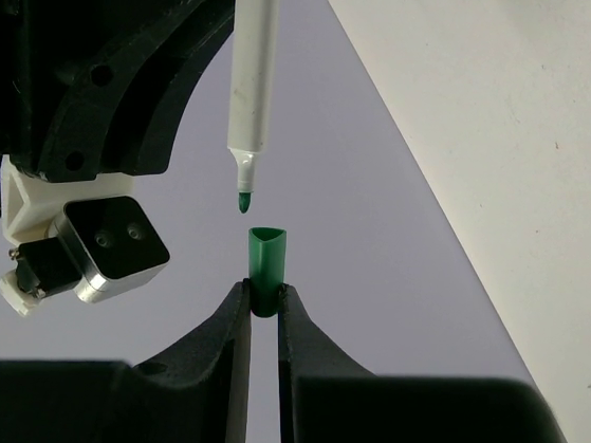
the dark green pen cap real width: 0.011 m
lens-to-white pen distance: 0.112 m
the dark green pen cap length estimate: 0.031 m
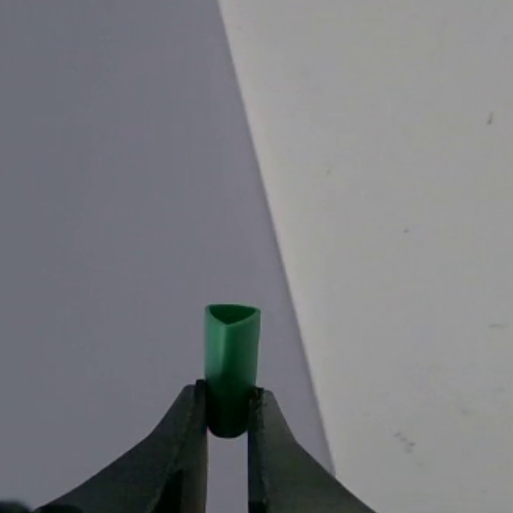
lens-to-dark green pen cap distance: 0.131 m
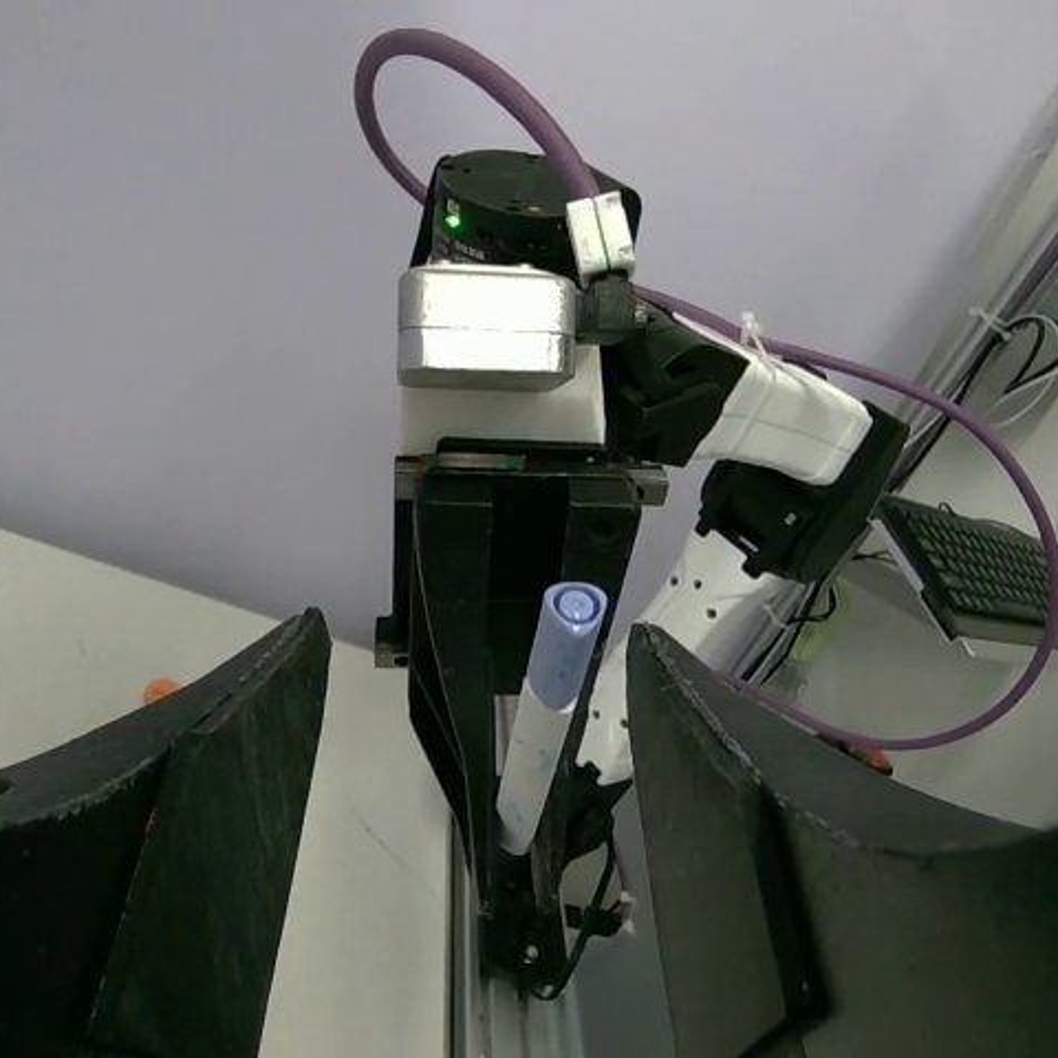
lens-to-small blue pen cap distance: 0.168 m
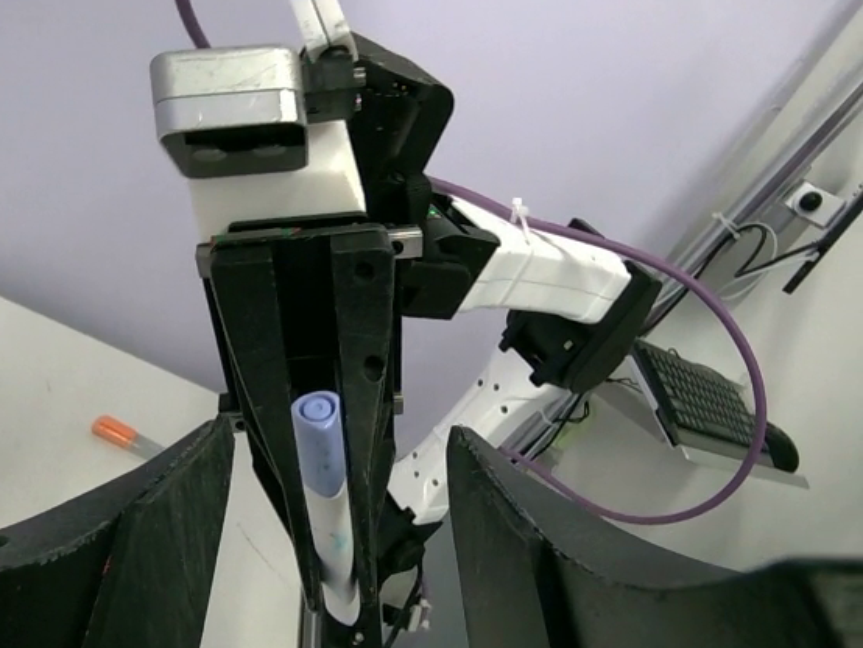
lens-to-orange-ended pen distance: 0.670 m
